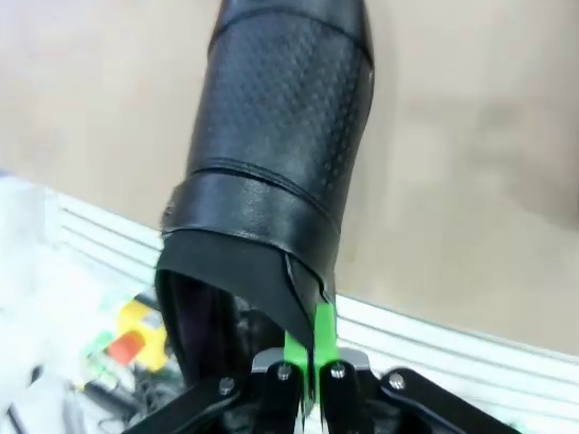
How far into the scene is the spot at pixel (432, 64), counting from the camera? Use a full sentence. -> Seen from the camera, the spot at pixel (432, 64) lies at a depth of 23.7cm.
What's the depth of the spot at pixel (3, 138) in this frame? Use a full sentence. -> The spot at pixel (3, 138) is at a depth of 38.5cm.
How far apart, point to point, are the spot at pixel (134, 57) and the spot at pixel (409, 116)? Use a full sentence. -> In the real scene, the spot at pixel (134, 57) and the spot at pixel (409, 116) are separated by 23.8cm, point to point.
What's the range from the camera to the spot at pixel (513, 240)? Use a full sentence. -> From where the picture was taken, the spot at pixel (513, 240) is about 24.8cm away.
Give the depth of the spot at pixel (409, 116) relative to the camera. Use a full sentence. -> In this image, the depth of the spot at pixel (409, 116) is roughly 25.2cm.
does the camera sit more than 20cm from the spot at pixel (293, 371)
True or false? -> False
